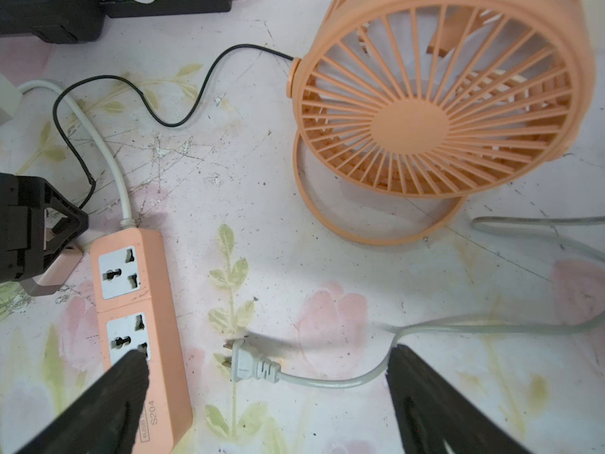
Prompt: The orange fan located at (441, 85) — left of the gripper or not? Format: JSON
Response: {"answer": false}

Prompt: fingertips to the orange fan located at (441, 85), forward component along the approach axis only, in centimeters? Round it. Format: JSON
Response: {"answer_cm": 7}

